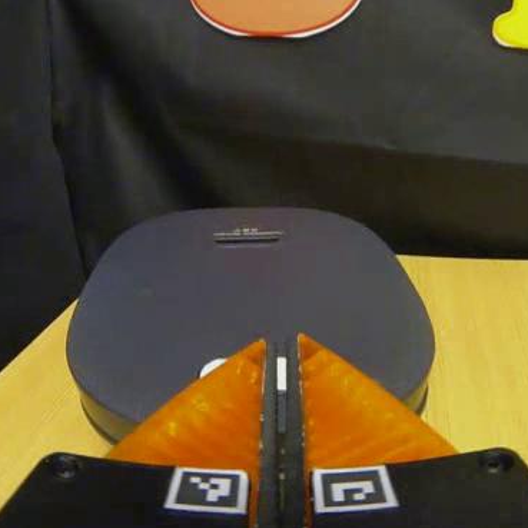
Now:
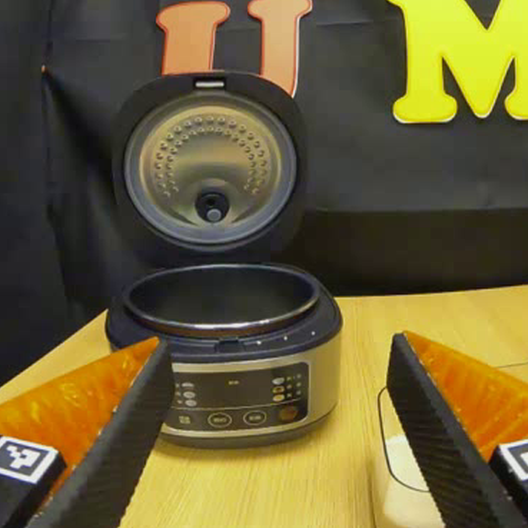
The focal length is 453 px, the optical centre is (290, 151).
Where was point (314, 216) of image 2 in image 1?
[380, 155]
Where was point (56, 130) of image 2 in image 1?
[63, 38]
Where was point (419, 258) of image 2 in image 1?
[499, 218]
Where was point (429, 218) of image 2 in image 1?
[520, 172]
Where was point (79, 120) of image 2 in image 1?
[89, 22]
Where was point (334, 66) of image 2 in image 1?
out of view
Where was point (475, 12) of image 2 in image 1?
out of view
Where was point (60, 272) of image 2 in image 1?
[69, 200]
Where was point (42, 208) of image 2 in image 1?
[48, 130]
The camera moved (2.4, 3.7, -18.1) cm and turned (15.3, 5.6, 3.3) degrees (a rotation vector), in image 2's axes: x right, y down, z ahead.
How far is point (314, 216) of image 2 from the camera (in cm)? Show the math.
Match in image 1: (380, 155)
Lens distortion: too large to triangulate
Depth by eye ~ 78.1 cm
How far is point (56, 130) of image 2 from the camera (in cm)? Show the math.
Match in image 1: (63, 38)
Lens distortion: too large to triangulate
Depth by eye ~ 86.3 cm
